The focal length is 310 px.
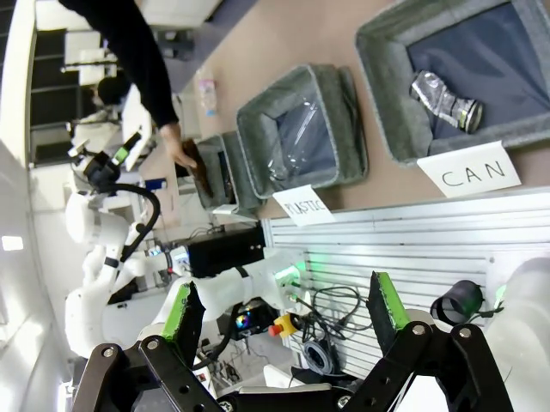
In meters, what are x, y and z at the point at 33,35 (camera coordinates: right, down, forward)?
(-3.871, -2.814, 3.309)

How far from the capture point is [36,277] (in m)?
3.739

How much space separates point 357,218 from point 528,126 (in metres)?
0.513

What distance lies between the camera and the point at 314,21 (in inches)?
23.14

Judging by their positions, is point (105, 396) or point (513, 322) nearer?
point (105, 396)

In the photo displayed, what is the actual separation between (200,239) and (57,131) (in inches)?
170.32

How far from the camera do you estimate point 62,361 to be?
12.025ft

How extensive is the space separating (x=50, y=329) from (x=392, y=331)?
5300 millimetres

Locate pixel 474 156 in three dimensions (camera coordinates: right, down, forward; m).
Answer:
(0.240, -0.066, 0.320)

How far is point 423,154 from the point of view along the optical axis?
445mm

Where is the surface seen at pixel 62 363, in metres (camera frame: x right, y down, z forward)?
(-3.268, 2.334, 3.605)

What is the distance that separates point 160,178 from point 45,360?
10.285 feet

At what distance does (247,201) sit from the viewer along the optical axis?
834mm

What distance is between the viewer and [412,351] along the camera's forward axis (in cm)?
8.9

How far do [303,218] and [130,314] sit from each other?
4401 mm

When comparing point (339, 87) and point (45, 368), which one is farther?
point (45, 368)

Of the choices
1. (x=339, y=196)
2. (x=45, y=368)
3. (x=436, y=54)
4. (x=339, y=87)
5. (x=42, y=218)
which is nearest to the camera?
(x=436, y=54)

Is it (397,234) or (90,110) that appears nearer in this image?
(397,234)

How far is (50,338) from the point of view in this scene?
351.9 cm

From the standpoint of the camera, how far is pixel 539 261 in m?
0.403

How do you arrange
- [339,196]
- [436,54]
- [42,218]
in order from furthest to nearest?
[42,218], [339,196], [436,54]

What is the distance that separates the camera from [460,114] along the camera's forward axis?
35.0 cm

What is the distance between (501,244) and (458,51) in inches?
14.02
